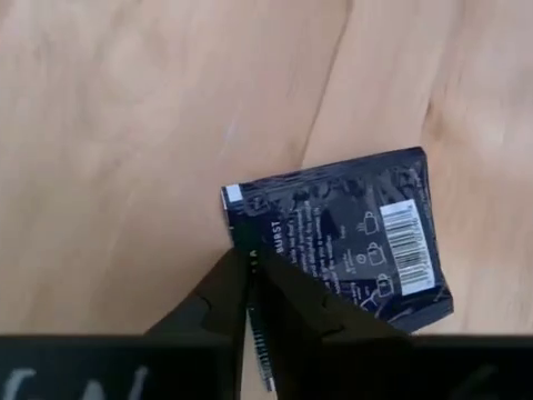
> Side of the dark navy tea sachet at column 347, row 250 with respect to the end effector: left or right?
right
